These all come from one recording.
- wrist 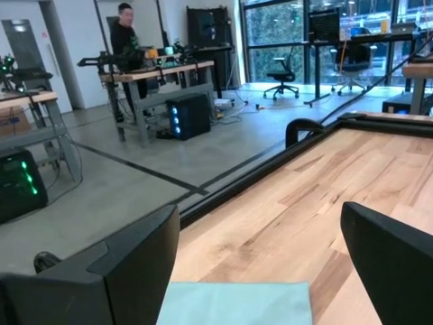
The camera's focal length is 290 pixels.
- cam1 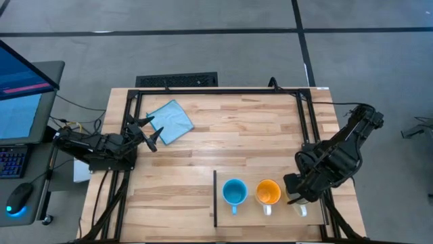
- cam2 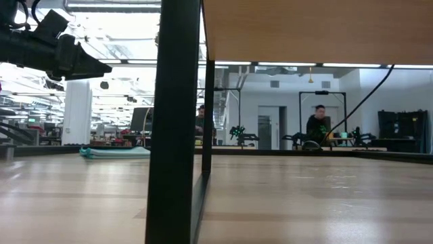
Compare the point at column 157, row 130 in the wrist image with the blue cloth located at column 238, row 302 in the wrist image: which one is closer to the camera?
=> blue cloth located at column 238, row 302 in the wrist image
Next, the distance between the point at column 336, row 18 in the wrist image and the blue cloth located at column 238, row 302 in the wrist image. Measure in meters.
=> 4.09
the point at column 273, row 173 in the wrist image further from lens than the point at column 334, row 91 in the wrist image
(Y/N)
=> N
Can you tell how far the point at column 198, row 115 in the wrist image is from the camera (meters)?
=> 3.60
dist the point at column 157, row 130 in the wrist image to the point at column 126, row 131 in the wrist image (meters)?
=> 0.78
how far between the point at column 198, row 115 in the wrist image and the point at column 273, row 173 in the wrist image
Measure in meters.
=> 3.10
